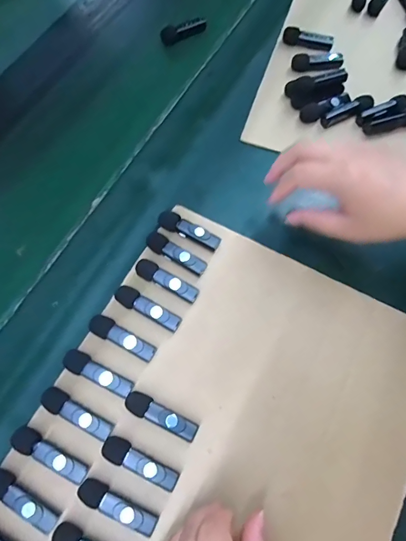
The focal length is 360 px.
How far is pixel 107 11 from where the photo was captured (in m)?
0.535

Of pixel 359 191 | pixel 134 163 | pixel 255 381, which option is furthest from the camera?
pixel 134 163

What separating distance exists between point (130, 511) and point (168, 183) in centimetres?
30.6

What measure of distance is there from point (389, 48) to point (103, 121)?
0.382 m

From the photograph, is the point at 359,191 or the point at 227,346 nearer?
the point at 359,191

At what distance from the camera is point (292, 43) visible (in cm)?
46.7

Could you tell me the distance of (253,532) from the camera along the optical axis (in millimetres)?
249

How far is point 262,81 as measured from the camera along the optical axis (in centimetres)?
44.8

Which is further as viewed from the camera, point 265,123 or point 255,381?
point 265,123

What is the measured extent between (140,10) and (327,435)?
58.9 centimetres

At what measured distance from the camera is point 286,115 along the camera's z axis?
0.434m

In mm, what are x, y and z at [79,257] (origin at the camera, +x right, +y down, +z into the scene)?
(-129, -14, 377)

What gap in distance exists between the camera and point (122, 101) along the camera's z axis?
1.576ft

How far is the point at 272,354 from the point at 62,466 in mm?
196

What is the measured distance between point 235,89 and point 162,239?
22.6cm

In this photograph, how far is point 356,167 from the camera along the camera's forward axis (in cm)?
27.6

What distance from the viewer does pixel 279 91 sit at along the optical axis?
1.454ft

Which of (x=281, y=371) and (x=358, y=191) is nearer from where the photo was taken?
(x=358, y=191)

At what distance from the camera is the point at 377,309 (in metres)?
0.350

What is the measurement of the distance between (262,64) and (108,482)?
1.604 ft

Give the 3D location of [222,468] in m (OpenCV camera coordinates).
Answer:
(0.016, 0.164, 0.299)

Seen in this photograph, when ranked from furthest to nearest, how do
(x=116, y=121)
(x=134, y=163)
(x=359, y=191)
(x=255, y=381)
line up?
(x=116, y=121)
(x=134, y=163)
(x=255, y=381)
(x=359, y=191)

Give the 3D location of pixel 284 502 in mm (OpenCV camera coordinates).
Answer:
(65, 186, 289)
